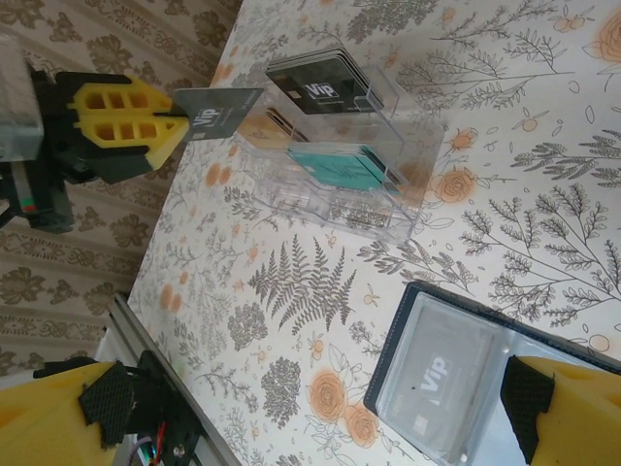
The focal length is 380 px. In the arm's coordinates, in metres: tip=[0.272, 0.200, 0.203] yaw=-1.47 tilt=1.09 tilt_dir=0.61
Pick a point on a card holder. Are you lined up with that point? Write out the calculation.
Card holder: at (466, 379)
Going straight down, the gripper lands at: (541, 392)
Offset right in the image ≈ -0.038 m
Offset up in the image ≈ 0.009 m
Image right, in the arm's axes = (cos(yaw), sin(yaw)) = (cos(-1.47), sin(-1.47)) = (0.101, -0.995)
Image up, in the arm's axes = (-sin(yaw), cos(yaw)) = (0.995, 0.101)
Move = offset right × image right + offset up × image up = -0.038 × (0.101, -0.995) + 0.009 × (0.995, 0.101) = (0.005, 0.039) m
Target = tip + move = (0.272, 0.200) + (0.005, 0.039) = (0.277, 0.239) m
Distance to move = √(0.005² + 0.039²) = 0.039 m
Lined up (within 0.02 m)? 0.039 ≥ 0.02, so no
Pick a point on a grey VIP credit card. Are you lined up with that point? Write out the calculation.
Grey VIP credit card: at (441, 383)
Going straight down, the gripper lands at: (541, 392)
Offset right in the image ≈ -0.056 m
Offset up in the image ≈ 0.008 m
Image right, in the arm's axes = (cos(yaw), sin(yaw)) = (cos(-1.47), sin(-1.47)) = (0.101, -0.995)
Image up, in the arm's axes = (-sin(yaw), cos(yaw)) = (0.995, 0.101)
Move = offset right × image right + offset up × image up = -0.056 × (0.101, -0.995) + 0.008 × (0.995, 0.101) = (0.002, 0.057) m
Target = tip + move = (0.272, 0.200) + (0.002, 0.057) = (0.274, 0.257) m
Distance to move = √(0.002² + 0.057²) = 0.057 m
Lined up (within 0.02 m)? 0.057 ≥ 0.02, so no
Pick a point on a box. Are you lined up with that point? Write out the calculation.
Box: at (340, 165)
Going straight down, the gripper lands at: (541, 392)
Offset right in the image ≈ -0.083 m
Offset up in the image ≈ 0.166 m
Image right, in the arm's axes = (cos(yaw), sin(yaw)) = (cos(-1.47), sin(-1.47)) = (0.101, -0.995)
Image up, in the arm's axes = (-sin(yaw), cos(yaw)) = (0.995, 0.101)
Move = offset right × image right + offset up × image up = -0.083 × (0.101, -0.995) + 0.166 × (0.995, 0.101) = (0.157, 0.099) m
Target = tip + move = (0.272, 0.200) + (0.157, 0.099) = (0.429, 0.299) m
Distance to move = √(0.157² + 0.099²) = 0.186 m
Lined up (within 0.02 m)? 0.186 ≥ 0.02, so no
